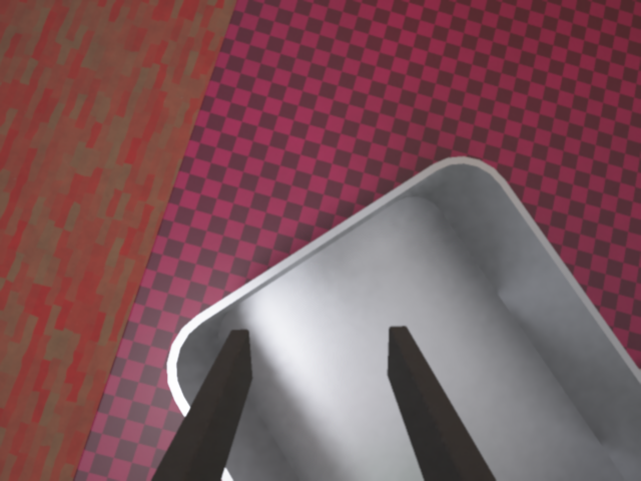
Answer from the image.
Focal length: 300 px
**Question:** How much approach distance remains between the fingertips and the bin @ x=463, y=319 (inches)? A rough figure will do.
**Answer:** 4 in

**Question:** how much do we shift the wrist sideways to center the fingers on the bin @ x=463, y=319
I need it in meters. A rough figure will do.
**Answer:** Right: 0.11 m

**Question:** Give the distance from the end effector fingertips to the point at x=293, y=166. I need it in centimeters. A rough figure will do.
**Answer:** 16 cm

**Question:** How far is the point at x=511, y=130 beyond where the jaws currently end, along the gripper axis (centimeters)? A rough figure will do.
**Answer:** 16 cm

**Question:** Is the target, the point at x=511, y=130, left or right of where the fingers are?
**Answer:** Right

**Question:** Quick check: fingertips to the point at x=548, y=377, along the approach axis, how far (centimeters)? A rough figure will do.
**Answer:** 9 cm

